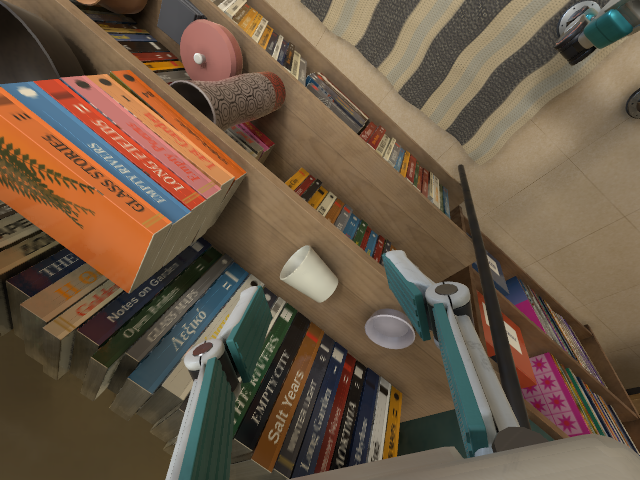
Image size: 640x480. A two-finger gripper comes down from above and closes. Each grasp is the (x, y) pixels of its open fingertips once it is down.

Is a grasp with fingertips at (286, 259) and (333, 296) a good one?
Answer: Yes

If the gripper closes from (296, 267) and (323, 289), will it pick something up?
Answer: No

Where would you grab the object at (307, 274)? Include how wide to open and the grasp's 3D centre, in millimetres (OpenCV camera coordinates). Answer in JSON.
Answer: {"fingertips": [[281, 261], [339, 292]], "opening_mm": 90, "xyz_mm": [-13, 50, 397]}

